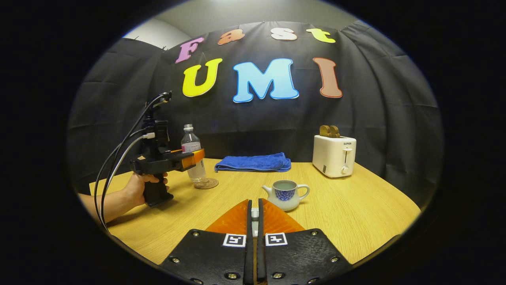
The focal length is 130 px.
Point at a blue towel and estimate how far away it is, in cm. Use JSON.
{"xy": [273, 162], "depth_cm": 55.3}
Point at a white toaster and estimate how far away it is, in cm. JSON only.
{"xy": [334, 149], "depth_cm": 37.3}
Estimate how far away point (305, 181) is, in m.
0.401
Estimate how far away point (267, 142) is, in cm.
64.9
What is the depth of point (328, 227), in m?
0.164
